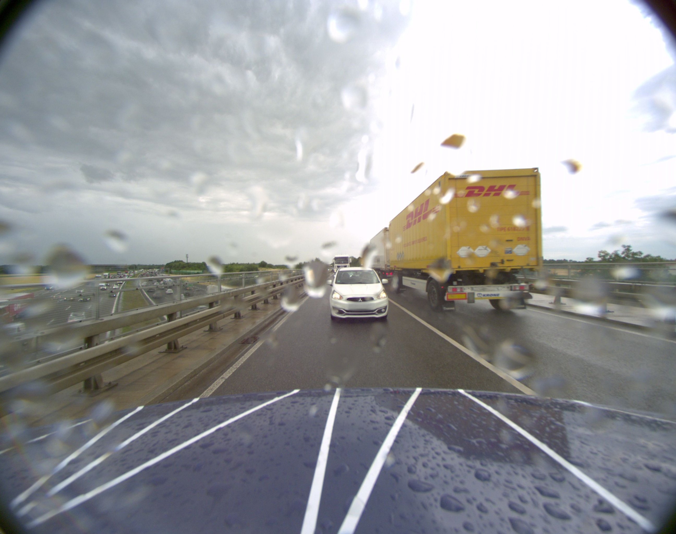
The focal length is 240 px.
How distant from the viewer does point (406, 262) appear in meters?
10.1

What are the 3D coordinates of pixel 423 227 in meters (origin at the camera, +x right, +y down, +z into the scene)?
(2.80, -1.41, 7.92)

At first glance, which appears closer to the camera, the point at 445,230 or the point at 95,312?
the point at 95,312

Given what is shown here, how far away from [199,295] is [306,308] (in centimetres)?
6089

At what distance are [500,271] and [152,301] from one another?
6882mm

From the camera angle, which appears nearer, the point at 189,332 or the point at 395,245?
the point at 189,332

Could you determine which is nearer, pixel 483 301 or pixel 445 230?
pixel 483 301

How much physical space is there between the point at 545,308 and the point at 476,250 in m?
1.72

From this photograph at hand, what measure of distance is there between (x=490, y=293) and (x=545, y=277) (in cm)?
91

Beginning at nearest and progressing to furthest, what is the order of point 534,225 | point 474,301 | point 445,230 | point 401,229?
point 534,225 < point 474,301 < point 445,230 < point 401,229

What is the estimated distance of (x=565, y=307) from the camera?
15.4 feet

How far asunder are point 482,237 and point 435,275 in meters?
3.66

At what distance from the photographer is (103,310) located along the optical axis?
3950 millimetres

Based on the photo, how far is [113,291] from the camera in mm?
4138

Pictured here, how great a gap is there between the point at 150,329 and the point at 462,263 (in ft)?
20.0

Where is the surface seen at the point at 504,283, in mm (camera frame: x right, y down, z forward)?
(2975, 240, 4270)

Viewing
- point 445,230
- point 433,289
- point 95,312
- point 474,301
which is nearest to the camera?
point 95,312

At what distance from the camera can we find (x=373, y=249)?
2127cm

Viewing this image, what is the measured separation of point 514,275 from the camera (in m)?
4.43

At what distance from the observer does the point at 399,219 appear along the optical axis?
36.8ft

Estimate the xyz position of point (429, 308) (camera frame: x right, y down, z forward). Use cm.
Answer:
(329, 141, 867)

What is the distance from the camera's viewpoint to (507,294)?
4.81 m

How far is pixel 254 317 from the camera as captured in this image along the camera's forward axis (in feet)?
24.6
